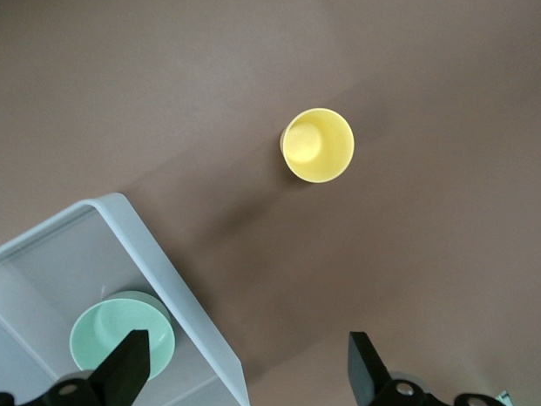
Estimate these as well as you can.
Estimate the camera's range to pixel [287, 310].
about 19.1 inches

Is it pixel [358, 124] or pixel [496, 260] that's closer to the camera?
pixel [358, 124]

What distance is pixel [300, 368] from the camera at?
about 20.1 inches

Estimate the true distance between pixel [358, 124] and pixel [496, 260].
about 12.4 inches

In three-dimensional space, how far apart are pixel [350, 309] and pixel [287, 310]?
about 3.8 inches

